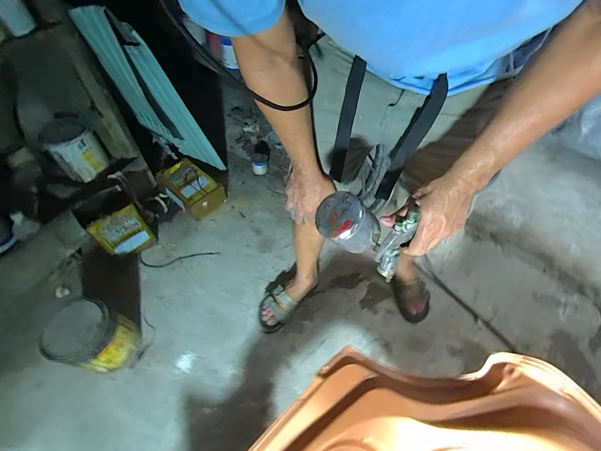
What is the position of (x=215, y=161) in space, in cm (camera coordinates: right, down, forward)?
(-39.2, -29.6, 134.8)

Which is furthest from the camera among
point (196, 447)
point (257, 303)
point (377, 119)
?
point (257, 303)

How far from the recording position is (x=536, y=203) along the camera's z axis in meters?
1.400

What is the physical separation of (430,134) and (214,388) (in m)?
0.894

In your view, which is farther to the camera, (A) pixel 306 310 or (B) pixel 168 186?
(B) pixel 168 186

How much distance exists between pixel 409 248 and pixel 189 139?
1.058m

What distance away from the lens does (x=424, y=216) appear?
0.438 m

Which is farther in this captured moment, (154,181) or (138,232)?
(154,181)

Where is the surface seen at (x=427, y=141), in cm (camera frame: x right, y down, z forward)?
(23.0, -15.2, 52.9)

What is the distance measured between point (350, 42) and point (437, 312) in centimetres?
99.5

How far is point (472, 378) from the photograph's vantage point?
25.17 inches

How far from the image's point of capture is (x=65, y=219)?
39.59 inches

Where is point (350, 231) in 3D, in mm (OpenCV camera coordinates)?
(71, 8, 417)

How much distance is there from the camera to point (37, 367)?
0.889m

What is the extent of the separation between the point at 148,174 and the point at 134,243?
1.035 feet

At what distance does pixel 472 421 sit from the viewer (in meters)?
0.582

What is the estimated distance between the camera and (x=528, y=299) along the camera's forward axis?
3.607 feet

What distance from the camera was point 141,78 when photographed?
913 millimetres

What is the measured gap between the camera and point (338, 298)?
1.061 m

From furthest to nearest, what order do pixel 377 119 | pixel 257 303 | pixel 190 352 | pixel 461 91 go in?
pixel 257 303, pixel 190 352, pixel 377 119, pixel 461 91

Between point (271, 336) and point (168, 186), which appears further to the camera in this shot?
point (168, 186)

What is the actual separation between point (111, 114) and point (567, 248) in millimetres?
1905

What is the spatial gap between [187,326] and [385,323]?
2.228 feet
